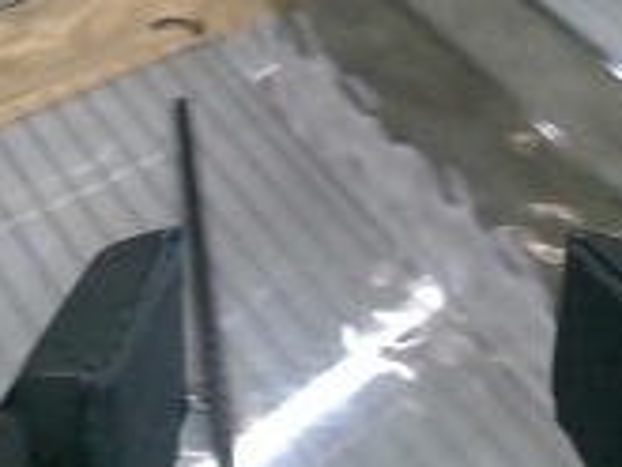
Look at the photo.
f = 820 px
I want to know how far the thin black chopstick at [201, 337] is from the camera.
~0.221 metres

please estimate depth for point [544, 201]
~0.186 metres

Would you say point [578, 96] or point [220, 261] is farther from the camera?
Point [220, 261]

